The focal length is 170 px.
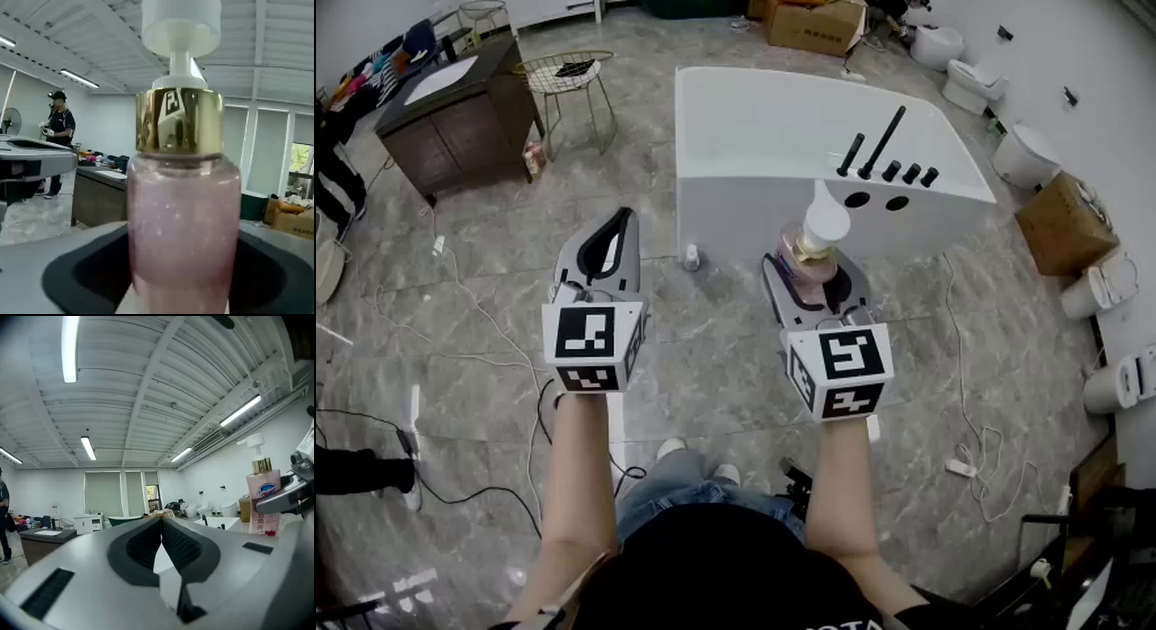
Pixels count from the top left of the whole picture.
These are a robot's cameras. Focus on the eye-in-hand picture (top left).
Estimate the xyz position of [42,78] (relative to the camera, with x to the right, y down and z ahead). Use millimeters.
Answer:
(-3540, -2274, 4459)

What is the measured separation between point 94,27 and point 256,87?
120.33 inches

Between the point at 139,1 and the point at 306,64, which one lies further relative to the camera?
the point at 306,64

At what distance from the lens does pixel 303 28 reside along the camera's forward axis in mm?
1214

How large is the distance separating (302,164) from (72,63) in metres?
5.846

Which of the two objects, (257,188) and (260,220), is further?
(257,188)

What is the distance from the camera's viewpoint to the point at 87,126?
5920 millimetres

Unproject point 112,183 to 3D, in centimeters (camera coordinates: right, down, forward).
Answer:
(-43.8, 25.2, 165.9)

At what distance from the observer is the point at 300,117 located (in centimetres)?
295.5

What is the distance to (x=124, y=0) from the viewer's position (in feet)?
5.237

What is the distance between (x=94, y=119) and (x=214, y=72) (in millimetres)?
4357

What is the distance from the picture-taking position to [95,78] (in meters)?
4.305

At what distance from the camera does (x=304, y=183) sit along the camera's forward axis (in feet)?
9.887

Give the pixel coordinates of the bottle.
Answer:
(175, 242)

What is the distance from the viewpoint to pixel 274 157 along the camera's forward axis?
3234mm

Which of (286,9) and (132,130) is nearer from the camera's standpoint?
(286,9)

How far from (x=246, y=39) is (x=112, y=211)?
2.695 metres

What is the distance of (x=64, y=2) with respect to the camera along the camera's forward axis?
170.0 centimetres
